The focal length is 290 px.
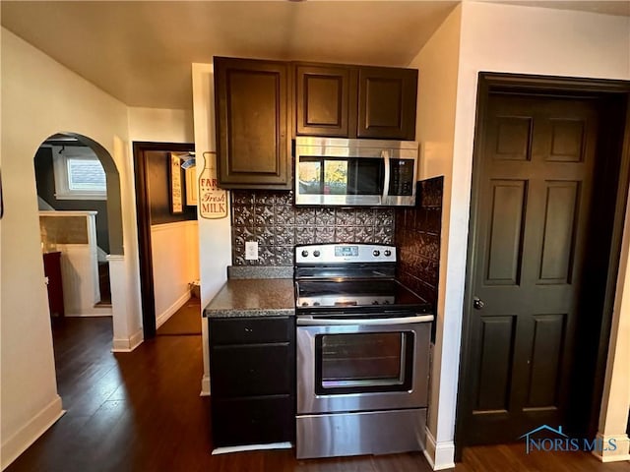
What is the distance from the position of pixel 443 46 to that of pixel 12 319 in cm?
290

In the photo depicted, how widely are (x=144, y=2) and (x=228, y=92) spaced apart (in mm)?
543

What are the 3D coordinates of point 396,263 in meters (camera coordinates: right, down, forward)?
(0.63, 0.21, 2.28)

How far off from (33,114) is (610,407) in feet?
12.9

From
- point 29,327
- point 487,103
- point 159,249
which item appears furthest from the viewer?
point 159,249

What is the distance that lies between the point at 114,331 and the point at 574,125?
4.02 m

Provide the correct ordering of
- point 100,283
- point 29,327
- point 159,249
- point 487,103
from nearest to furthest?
point 487,103
point 29,327
point 159,249
point 100,283

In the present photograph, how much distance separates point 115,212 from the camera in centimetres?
283

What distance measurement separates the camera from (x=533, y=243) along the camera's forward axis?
173 centimetres

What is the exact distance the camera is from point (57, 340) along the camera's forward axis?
3152 mm

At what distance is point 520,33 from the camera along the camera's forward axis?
1.48 m

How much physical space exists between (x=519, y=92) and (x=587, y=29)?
40 centimetres

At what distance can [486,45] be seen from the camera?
1468 mm

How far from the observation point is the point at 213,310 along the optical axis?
156 cm

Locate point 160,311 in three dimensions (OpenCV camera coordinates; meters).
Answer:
(-1.86, 0.91, 3.56)

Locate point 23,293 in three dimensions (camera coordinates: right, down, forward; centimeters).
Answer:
(-178, 35, 179)

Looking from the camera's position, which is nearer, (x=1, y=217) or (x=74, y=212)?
(x=1, y=217)

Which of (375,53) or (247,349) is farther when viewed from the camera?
(375,53)

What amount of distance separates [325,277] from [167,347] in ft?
6.53

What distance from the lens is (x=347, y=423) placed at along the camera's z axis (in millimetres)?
1701

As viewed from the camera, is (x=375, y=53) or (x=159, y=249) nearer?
(x=375, y=53)

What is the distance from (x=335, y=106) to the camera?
1.85 metres

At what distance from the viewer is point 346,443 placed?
172cm
